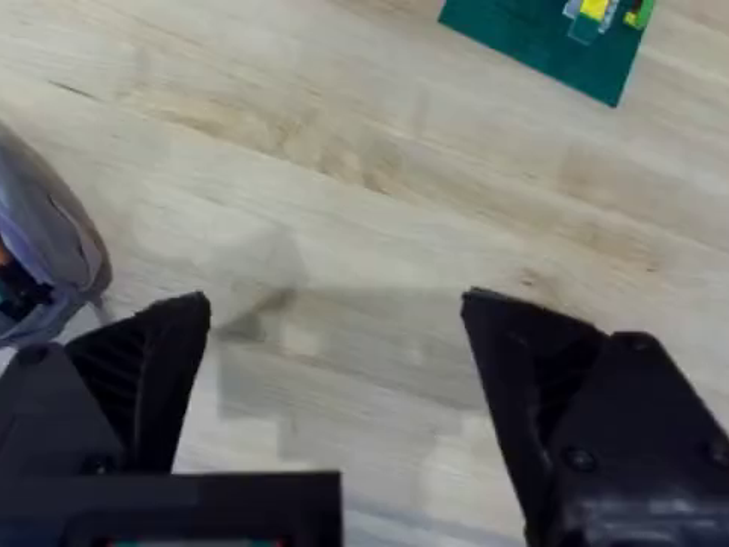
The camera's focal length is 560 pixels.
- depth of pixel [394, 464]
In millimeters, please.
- 406 mm
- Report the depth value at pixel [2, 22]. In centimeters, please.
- 37.3 cm
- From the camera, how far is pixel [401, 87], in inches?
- 16.8 in
